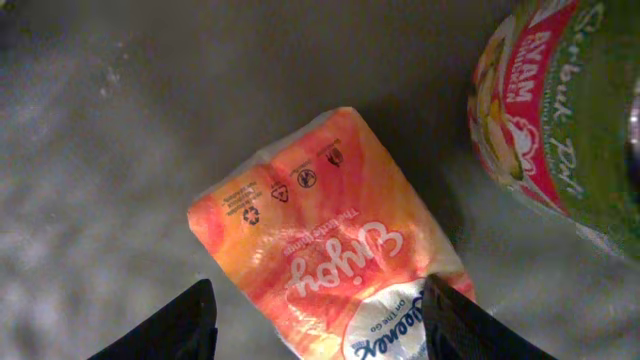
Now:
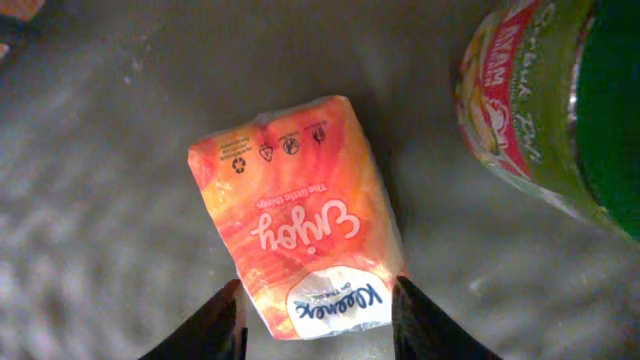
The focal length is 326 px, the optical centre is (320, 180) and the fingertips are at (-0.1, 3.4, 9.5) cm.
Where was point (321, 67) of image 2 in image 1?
[318, 77]
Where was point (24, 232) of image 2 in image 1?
out of view
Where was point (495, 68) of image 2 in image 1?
[520, 81]
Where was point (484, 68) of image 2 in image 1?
[505, 80]
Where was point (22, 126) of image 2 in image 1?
out of view
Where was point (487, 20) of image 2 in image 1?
[506, 23]
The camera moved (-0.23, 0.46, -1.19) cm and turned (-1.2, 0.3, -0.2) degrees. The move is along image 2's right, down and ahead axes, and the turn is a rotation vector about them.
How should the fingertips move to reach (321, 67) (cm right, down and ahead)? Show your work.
Match in image 1: (318, 77)
Lens distortion: small
Without the rotation = (318, 77) rotated by (1.2, -0.3, 0.2) degrees = (317, 69)
Shift in x = 317 - 321 = -4 px, too small to triangulate
Depth ≈ 11.3 cm
Right of the camera = (x - centre x) * depth / focal length = (321 - 320) * 11.3 / 326 = 0.0 cm
Down from the camera = (y - centre y) * depth / focal length = (67 - 180) * 11.3 / 326 = -3.9 cm
From the fingertips = (right, down, depth) - fingertips = (0.0, -3.9, 11.3) - (-0.1, 3.4, 9.5) = (0.1, -7.3, 1.8) cm
Between the fingers? no
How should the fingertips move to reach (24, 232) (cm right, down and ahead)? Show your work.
Match in image 1: out of view, so can't triangulate
Depth ≈ 13.7 cm
Right of the camera ≈ -12.6 cm
Down from the camera ≈ 2.2 cm
From the fingertips = (right, down, depth) - fingertips = (-12.6, 2.2, 13.7) - (-0.1, 3.4, 9.5) = (-12.5, -1.2, 4.2) cm
Between the fingers? no
